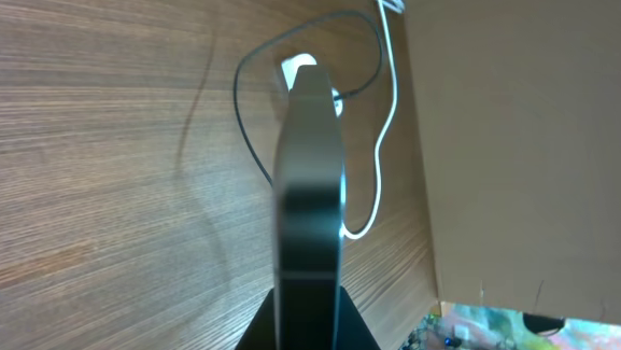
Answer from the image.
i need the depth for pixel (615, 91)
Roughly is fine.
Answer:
Estimated at 642 millimeters.
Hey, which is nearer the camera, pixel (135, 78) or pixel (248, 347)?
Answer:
The closer one is pixel (248, 347).
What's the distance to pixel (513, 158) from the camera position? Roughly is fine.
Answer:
Depth: 762 millimeters.
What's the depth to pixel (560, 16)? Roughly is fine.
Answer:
675 millimeters, roughly.
